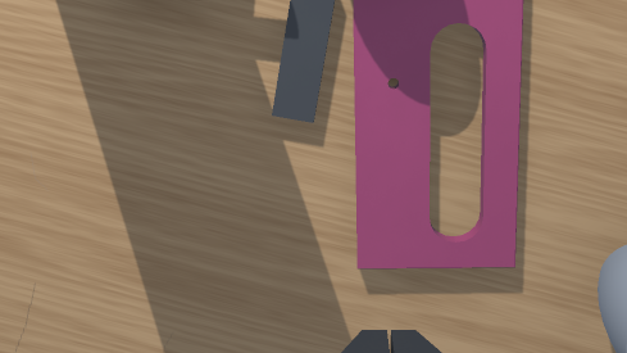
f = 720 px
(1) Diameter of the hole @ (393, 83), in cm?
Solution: Approximately 0.5 cm
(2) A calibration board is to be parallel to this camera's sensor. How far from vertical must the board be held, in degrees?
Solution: Approximately 75 degrees
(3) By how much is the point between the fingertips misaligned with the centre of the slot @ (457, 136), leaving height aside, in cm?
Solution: Approximately 4.4 cm
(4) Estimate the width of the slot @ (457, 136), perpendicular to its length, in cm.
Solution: Approximately 2.7 cm
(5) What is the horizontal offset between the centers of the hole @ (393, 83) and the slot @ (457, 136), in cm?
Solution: Approximately 4.1 cm
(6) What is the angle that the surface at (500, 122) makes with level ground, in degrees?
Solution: Approximately 0 degrees
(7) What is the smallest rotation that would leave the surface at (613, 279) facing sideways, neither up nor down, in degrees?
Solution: Approximately 9 degrees
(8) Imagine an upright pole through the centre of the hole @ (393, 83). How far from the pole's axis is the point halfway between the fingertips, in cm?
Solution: Approximately 3.2 cm
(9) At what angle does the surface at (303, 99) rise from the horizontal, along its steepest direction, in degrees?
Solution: Approximately 0 degrees
